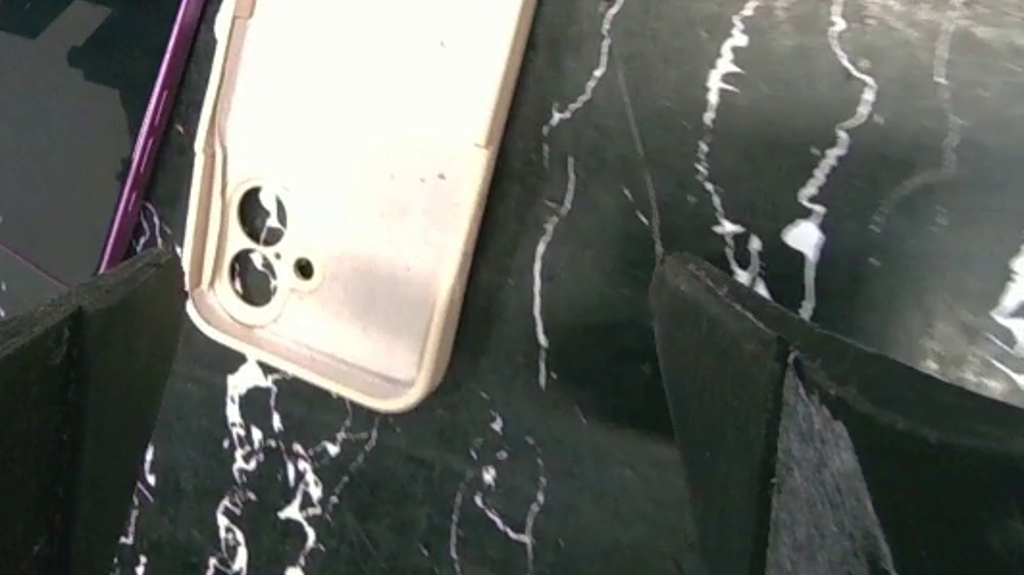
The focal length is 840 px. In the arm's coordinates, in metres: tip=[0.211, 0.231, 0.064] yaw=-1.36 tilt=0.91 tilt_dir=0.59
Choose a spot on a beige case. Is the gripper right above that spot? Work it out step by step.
Beige case: pixel (414, 270)
Where the gripper would land: (515, 237)
Gap right in the image ≈ -0.024 m
Gap up in the image ≈ -0.008 m
Image right, in the arm's axes = (cos(yaw), sin(yaw)) = (cos(-1.36), sin(-1.36)) = (0.209, -0.978)
Image up, in the arm's axes = (-sin(yaw), cos(yaw)) = (0.978, 0.209)
Move = gap right × image right + gap up × image up = -0.024 × (0.209, -0.978) + (-0.008) × (0.978, 0.209) = (-0.013, 0.022) m
New position = tip + move = (0.211, 0.231) + (-0.013, 0.022) = (0.198, 0.253) m
Distance to move = √((-0.013)² + 0.022²) = 0.026 m
Lined up (within 0.02 m)? 0.026 ≥ 0.02, so no
